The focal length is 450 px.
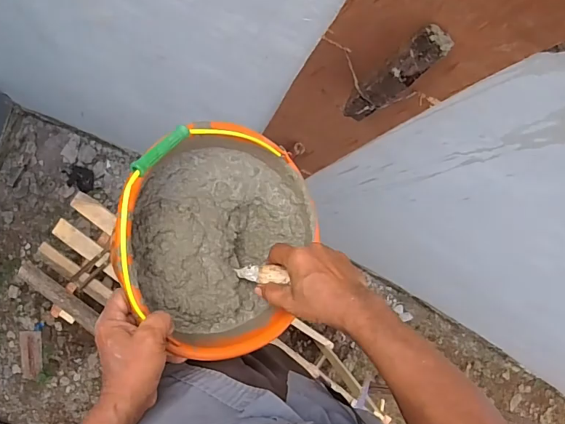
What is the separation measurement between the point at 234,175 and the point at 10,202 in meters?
2.212

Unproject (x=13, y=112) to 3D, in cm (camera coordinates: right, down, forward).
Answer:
(-151.2, -64.9, 224.3)

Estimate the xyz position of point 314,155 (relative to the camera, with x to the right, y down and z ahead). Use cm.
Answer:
(8.7, -15.0, 119.2)

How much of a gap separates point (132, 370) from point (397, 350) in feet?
0.856

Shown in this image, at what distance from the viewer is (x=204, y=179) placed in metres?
0.585

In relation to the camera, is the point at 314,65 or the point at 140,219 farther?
the point at 314,65

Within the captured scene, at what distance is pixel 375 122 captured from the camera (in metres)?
0.821

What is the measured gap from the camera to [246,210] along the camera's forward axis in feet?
2.039

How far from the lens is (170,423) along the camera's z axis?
0.409 meters

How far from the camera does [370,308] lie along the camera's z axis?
46.0 cm

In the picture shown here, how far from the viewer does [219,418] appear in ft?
1.341

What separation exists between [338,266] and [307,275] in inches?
1.69

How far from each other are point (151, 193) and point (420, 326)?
2.704m

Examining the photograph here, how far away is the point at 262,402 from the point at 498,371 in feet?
10.426

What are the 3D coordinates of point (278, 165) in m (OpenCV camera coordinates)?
(-0.004, -0.063, 0.603)

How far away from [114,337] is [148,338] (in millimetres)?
35

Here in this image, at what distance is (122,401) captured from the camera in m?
0.372

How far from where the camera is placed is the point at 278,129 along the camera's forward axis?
1.102m

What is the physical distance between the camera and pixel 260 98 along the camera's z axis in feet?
3.233
